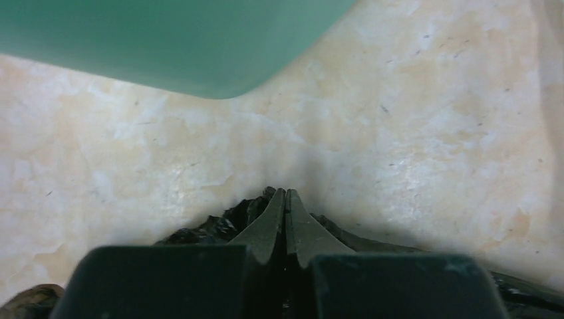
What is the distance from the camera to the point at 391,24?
0.644 ft

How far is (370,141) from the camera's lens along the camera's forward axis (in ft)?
0.67

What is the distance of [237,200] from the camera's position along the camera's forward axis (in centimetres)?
21.4

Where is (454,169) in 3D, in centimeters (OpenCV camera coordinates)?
(11.8, 0.7, 20.1)

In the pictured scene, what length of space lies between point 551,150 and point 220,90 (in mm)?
229

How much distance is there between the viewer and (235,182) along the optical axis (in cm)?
21.3

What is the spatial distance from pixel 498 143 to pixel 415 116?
6.0 centimetres

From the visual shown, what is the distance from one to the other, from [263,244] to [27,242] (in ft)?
0.84

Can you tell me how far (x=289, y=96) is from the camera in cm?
20.5

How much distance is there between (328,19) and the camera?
196mm

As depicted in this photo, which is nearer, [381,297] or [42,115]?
[381,297]

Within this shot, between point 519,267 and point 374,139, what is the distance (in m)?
0.14

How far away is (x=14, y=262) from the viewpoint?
0.758 ft

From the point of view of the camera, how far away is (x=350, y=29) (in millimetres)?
198

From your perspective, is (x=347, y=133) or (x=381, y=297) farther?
(x=347, y=133)

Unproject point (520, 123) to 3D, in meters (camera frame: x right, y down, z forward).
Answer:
(0.161, -0.025, 0.196)
